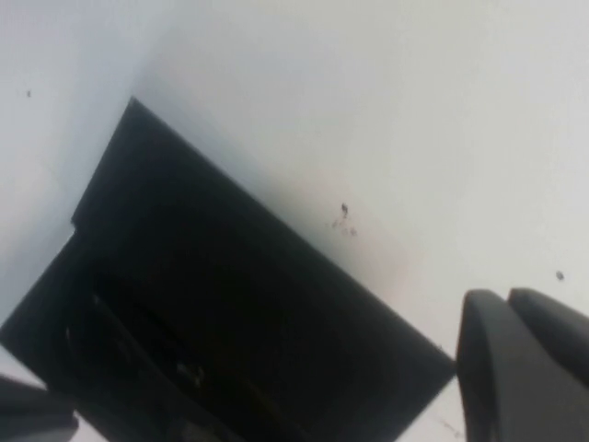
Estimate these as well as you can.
Question: How far from the camera would you say the point at (390,75) is, in mm? No need to be exact. Just the number.
Answer: 283

Question: Could you work out the distance between the point at (478,330) and the point at (354,115), in mm? No need to be exact. Just the number.
Answer: 195

Question: Quick check: how far is the point at (390,75) from the point at (266,237), in mm? No need to be exact. Just the number.
Answer: 112

